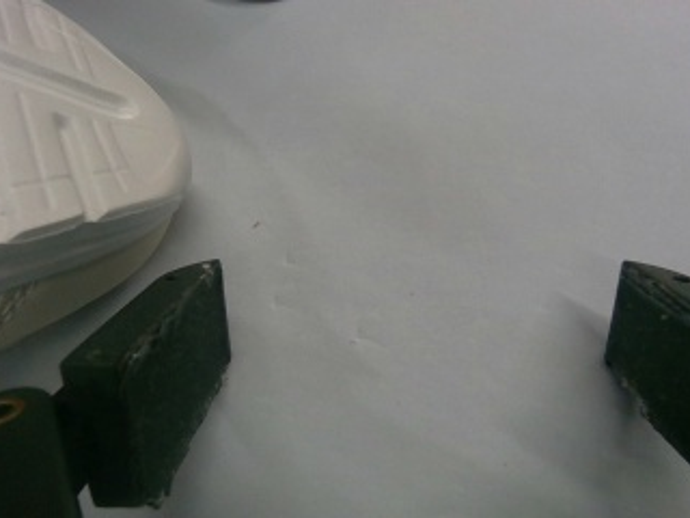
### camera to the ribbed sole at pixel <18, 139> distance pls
77 millimeters

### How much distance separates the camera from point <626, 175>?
120 millimeters

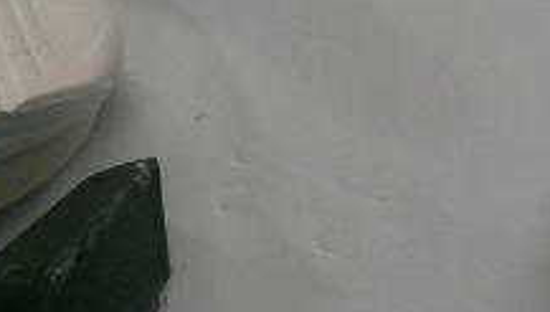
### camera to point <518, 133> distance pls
112 millimeters

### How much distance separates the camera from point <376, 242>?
105 millimeters

